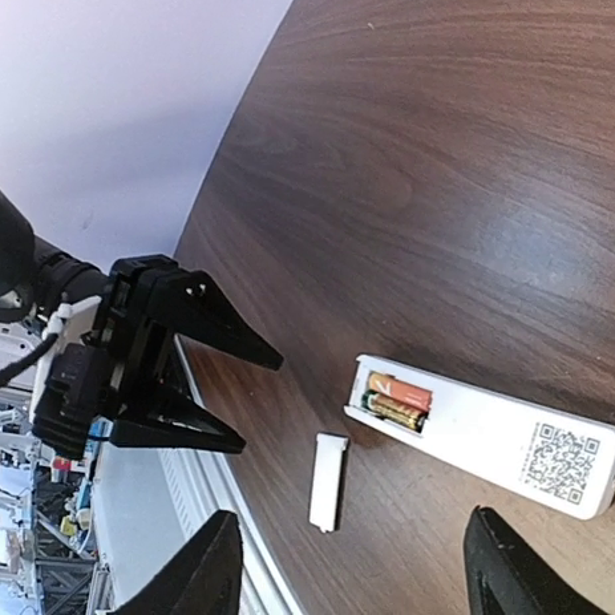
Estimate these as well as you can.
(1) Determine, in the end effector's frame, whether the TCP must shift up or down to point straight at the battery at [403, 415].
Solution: down
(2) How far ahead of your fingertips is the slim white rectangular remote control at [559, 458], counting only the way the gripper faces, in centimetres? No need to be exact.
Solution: 5 centimetres
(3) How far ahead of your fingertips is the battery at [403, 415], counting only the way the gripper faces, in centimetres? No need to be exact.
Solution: 11 centimetres
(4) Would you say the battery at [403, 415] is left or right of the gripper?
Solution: right
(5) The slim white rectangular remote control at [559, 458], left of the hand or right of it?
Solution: right
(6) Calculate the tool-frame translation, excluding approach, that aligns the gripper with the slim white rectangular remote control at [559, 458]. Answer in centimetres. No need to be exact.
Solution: right by 8 centimetres, down by 3 centimetres
